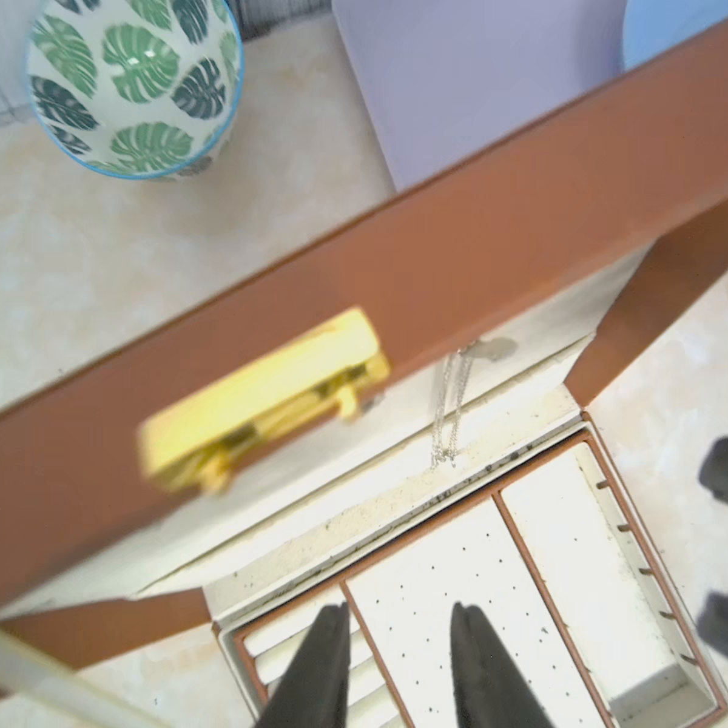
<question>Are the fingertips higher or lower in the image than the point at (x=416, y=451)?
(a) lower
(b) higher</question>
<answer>(a) lower</answer>
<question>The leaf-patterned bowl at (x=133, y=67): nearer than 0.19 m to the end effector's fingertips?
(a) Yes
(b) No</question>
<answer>(b) No</answer>
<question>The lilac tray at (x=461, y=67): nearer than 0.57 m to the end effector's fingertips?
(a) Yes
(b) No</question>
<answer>(a) Yes</answer>
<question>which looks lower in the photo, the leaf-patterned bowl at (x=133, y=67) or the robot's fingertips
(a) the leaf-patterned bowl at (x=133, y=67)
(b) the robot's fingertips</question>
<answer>(b) the robot's fingertips</answer>
